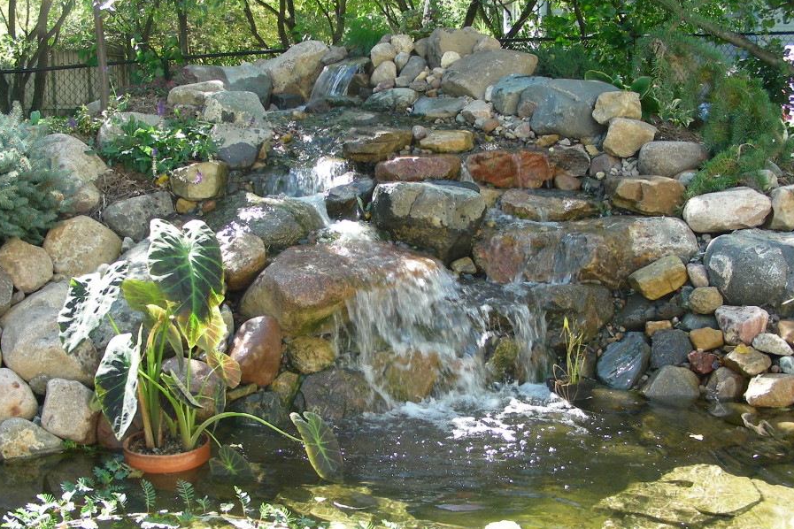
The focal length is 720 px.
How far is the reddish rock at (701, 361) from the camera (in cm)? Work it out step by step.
Opposite edges: (687, 362), (718, 362)
Real span ≈ 22.2 cm
Span in pixels = 718 − 687 = 31 px
Depth = focal length × real span / span in pixels = 720 × 22.2 / 31 = 515.6 cm
